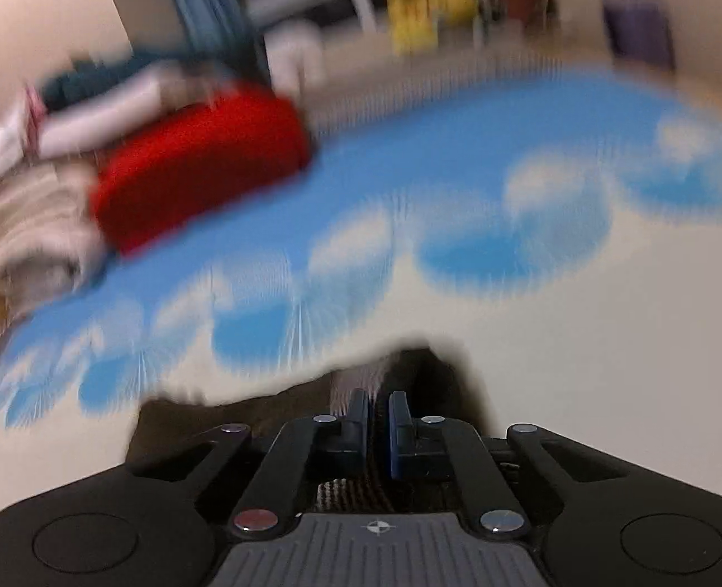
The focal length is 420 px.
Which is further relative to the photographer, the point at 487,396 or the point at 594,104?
the point at 594,104

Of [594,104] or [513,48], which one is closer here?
[594,104]

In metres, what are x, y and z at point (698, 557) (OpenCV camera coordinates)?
(0.048, 0.038, 0.036)

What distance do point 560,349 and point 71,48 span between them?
177.6 cm

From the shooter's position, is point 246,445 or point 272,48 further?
point 272,48

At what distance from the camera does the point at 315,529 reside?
0.182 feet

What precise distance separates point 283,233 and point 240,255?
8.9 cm

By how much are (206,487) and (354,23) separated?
233.1 cm

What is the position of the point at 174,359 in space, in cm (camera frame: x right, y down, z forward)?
(-26.7, 9.2, 55.0)

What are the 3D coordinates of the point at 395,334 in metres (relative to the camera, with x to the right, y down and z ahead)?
(0.036, 0.042, 0.438)

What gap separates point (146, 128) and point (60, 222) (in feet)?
1.195

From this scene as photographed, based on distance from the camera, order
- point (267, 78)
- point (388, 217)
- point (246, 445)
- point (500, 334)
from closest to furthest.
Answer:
point (246, 445), point (500, 334), point (388, 217), point (267, 78)

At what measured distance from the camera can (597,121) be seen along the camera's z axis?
0.687 m

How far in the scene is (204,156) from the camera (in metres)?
0.872

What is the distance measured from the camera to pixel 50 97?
90.9cm

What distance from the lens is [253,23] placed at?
183.1 centimetres

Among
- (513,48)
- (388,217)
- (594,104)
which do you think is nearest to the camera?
(388,217)

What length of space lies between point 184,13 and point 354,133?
127.2 cm

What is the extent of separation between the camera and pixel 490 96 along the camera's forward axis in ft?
3.358

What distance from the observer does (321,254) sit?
63.6cm

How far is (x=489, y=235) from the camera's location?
52.3cm

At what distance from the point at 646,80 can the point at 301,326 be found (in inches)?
39.08

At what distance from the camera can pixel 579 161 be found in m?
0.588
